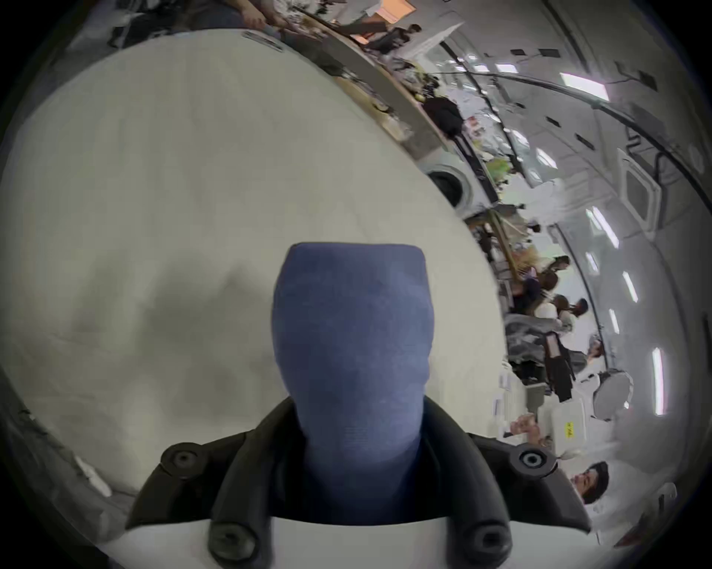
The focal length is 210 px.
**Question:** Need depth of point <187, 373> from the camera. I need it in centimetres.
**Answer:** about 13.9 centimetres

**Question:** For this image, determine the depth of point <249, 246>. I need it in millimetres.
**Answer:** about 218 millimetres

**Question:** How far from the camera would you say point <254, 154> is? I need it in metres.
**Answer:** about 0.247 metres

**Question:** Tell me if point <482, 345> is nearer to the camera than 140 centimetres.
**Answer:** yes

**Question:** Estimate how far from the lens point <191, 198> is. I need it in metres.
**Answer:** about 0.175 metres

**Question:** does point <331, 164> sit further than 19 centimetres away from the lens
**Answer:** yes

